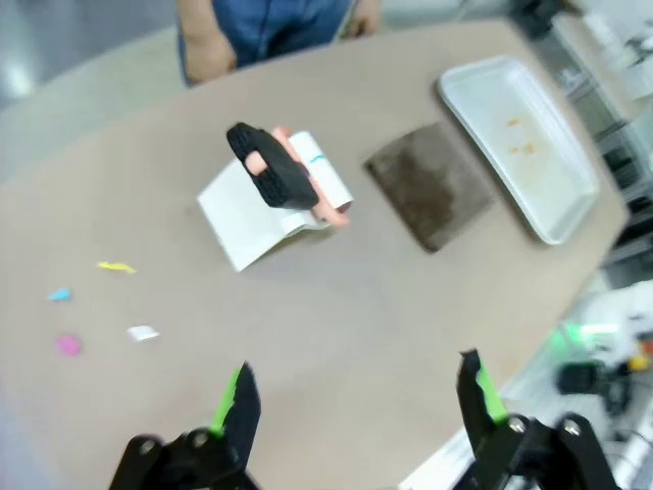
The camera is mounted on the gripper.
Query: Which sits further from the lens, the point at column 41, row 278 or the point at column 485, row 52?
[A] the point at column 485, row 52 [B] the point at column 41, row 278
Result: A
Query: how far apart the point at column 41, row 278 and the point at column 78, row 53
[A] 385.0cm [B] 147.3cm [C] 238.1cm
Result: B
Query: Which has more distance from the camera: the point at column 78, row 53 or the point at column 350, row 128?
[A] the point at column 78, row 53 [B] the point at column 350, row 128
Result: A
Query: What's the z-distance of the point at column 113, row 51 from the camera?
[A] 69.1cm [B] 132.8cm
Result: B
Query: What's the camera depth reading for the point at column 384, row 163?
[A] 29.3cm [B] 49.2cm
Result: B
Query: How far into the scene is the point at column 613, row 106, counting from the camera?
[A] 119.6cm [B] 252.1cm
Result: A
